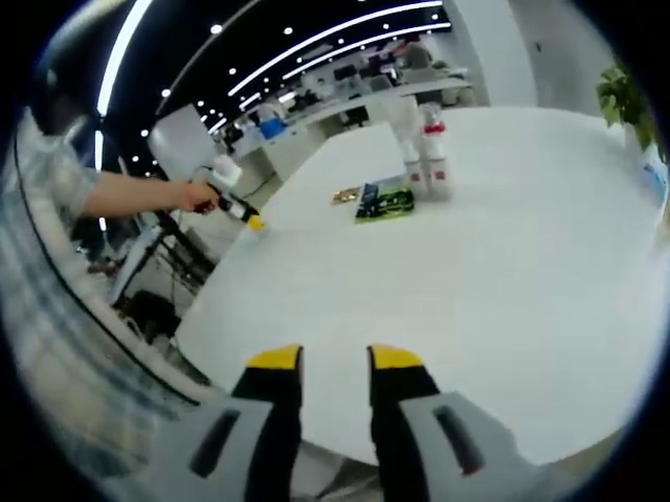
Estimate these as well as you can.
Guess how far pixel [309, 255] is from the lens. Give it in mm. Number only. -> 396
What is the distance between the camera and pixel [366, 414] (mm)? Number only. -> 170
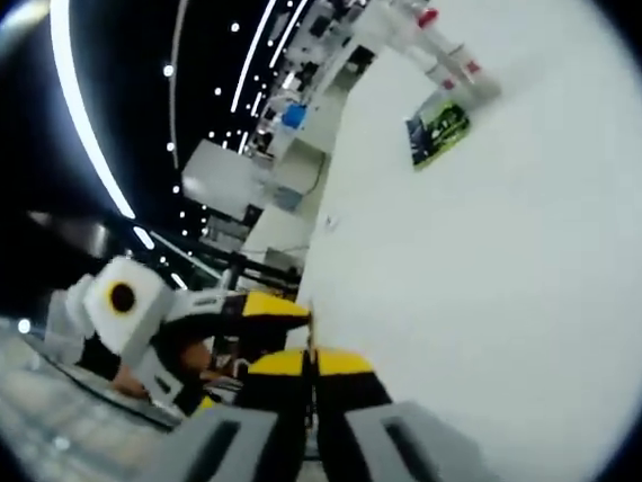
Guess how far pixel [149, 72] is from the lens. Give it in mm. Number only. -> 1765
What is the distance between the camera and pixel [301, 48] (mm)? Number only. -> 3951
